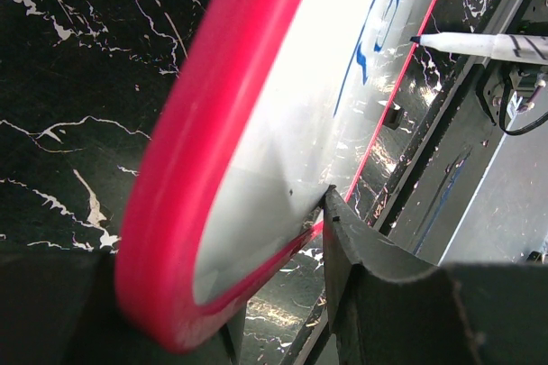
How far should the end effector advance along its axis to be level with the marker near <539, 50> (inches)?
1.3 in or so.
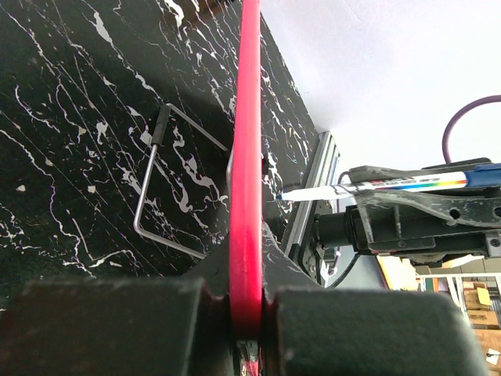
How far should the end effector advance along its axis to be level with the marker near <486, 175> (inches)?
2.3 in or so.
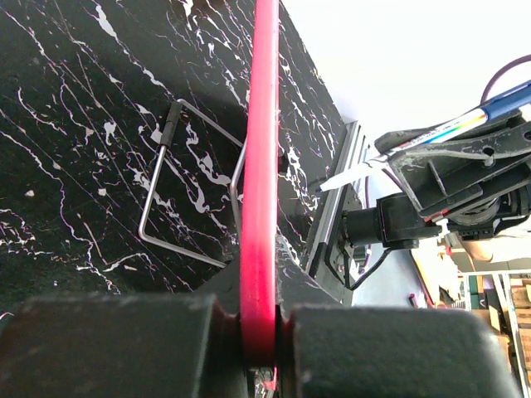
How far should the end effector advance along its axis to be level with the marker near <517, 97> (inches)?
4.4 in or so.
